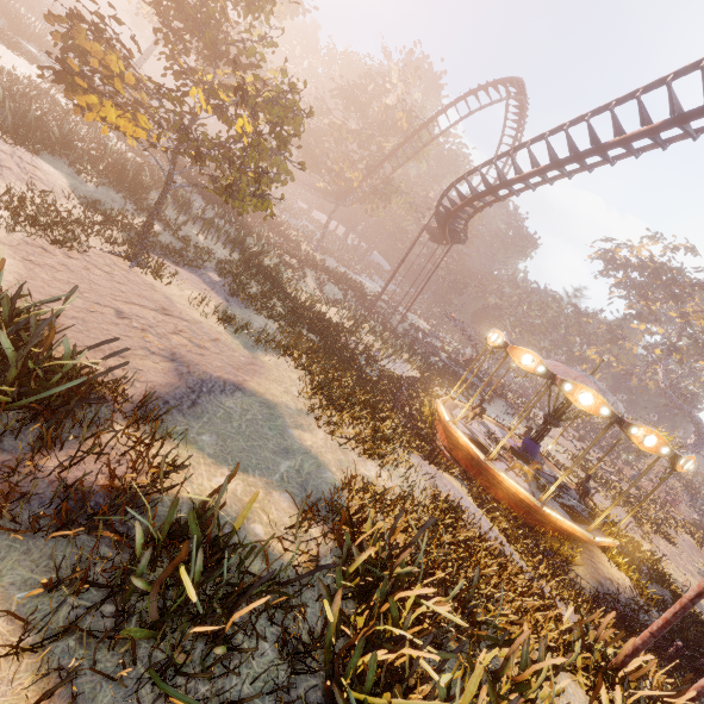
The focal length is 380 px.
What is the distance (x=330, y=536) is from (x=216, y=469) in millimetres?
1959

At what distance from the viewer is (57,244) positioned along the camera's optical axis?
8619mm

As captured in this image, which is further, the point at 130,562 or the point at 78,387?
the point at 78,387

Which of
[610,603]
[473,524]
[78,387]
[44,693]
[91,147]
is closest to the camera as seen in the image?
[44,693]

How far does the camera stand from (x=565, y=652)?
652 cm

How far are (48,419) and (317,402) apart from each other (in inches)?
202

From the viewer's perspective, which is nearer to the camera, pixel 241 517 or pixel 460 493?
pixel 241 517

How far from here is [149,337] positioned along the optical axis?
7584 mm

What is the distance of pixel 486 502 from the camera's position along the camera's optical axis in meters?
12.2

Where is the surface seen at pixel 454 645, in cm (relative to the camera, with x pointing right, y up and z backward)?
(139, -400, -532)

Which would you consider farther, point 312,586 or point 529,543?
point 529,543

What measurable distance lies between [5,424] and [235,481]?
2785 mm

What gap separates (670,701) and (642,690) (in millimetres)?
988

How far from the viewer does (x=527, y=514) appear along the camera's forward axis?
41.5 feet

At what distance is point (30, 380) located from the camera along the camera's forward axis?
192 inches

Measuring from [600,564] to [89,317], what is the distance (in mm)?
15516

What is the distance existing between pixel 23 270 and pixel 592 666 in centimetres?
1217

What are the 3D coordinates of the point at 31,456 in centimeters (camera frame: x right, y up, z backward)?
(-338, -110, -398)

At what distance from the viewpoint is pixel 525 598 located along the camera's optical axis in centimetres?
695

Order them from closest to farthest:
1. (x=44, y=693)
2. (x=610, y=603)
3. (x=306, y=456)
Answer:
(x=44, y=693), (x=306, y=456), (x=610, y=603)

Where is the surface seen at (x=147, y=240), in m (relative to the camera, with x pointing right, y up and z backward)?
(-5.59, 3.06, -10.20)

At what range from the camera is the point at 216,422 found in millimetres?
6492

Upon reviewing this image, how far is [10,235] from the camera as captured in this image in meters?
7.72
